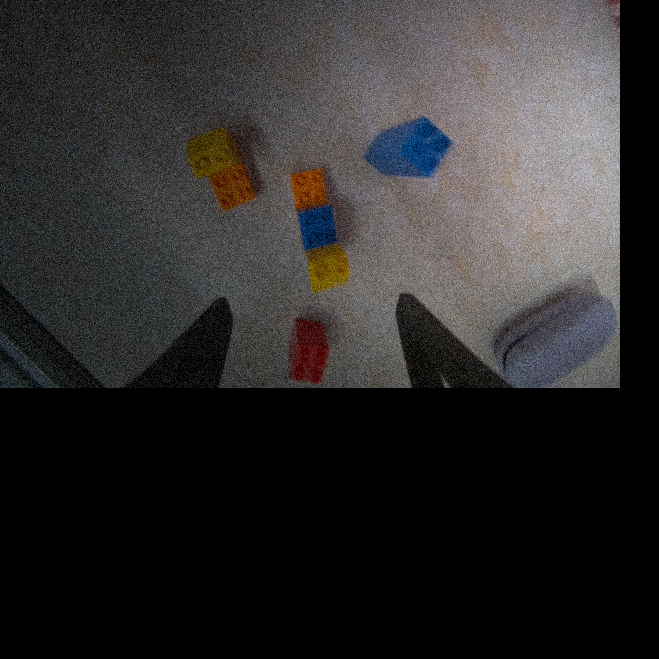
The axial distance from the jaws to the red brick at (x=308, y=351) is 5.8 cm.
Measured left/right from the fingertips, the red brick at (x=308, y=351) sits 0.4 cm to the left.
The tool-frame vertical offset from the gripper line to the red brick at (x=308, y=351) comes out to 13.2 cm down.
